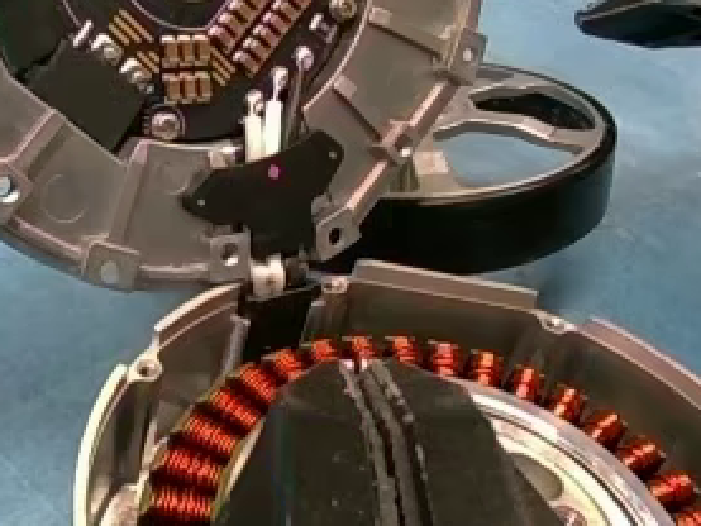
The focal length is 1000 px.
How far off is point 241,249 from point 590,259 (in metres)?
0.120

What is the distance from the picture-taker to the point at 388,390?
0.092m

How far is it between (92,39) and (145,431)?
51mm

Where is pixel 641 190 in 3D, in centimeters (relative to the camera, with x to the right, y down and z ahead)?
(7.5, -1.8, 27.0)

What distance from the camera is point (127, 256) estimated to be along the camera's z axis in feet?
0.421

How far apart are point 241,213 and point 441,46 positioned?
0.132 ft

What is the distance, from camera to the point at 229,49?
0.138 m

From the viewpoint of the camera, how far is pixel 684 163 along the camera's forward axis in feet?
0.957

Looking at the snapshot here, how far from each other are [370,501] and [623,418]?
0.087 metres

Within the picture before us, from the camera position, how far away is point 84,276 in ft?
0.415

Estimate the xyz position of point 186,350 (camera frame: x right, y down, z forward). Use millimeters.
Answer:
(-22, 12, 134)

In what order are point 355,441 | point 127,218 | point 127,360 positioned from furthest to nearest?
1. point 127,360
2. point 127,218
3. point 355,441

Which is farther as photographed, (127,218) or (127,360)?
(127,360)

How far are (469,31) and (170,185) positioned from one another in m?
0.051

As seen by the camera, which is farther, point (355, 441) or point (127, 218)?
point (127, 218)

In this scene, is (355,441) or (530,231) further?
(530,231)

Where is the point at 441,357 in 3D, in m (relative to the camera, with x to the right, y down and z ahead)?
(0.013, 0.014, 0.149)

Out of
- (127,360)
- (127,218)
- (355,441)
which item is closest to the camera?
(355,441)

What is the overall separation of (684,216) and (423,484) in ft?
0.681

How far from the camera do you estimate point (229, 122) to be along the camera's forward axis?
0.140 metres

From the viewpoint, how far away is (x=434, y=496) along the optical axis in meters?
0.073

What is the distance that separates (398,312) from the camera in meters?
0.152

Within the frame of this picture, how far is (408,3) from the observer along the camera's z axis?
0.485 feet
